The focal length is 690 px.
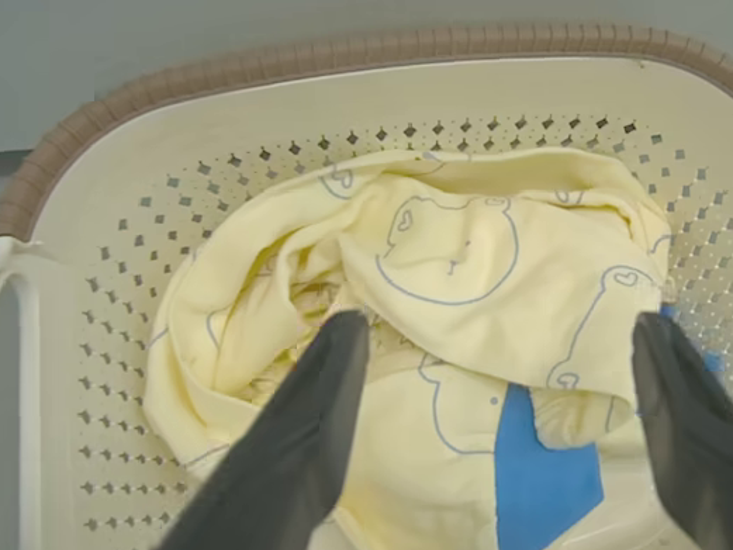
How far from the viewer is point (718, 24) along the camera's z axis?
0.886 ft

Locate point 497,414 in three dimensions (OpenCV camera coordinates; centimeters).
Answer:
(5.0, 5.4, 26.5)

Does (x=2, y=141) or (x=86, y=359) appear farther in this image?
(x=2, y=141)

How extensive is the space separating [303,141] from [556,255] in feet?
0.357

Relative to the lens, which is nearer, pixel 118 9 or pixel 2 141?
pixel 118 9

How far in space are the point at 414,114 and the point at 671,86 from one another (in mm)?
101

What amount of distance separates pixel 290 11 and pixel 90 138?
81mm

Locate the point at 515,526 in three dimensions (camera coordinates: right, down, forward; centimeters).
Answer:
(5.6, 9.5, 26.0)

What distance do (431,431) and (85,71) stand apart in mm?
197

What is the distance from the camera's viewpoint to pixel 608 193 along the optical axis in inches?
11.19

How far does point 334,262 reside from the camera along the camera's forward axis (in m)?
0.290

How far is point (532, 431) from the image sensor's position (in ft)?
0.868

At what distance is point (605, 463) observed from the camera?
0.291 m

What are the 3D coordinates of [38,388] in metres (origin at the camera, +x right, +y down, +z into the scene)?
(-0.098, 0.035, 0.235)

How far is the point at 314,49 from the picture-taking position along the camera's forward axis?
0.254 meters

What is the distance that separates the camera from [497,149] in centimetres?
29.4

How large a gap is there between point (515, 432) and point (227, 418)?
0.115m

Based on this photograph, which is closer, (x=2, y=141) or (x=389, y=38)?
(x=389, y=38)

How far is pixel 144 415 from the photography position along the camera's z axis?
0.973 ft

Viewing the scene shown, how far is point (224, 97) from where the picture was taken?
9.96 inches
